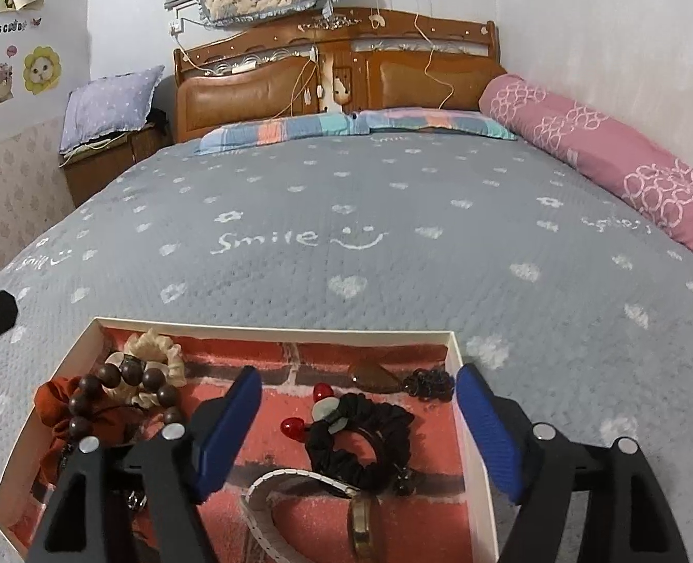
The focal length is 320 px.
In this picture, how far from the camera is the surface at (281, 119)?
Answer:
1200 millimeters
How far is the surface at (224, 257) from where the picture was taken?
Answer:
396 millimeters
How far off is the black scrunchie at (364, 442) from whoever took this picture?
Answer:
184 millimeters
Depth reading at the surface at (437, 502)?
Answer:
145 millimeters
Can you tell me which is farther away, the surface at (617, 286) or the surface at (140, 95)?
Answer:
The surface at (140, 95)
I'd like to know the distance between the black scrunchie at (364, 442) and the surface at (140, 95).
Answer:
1820 millimeters
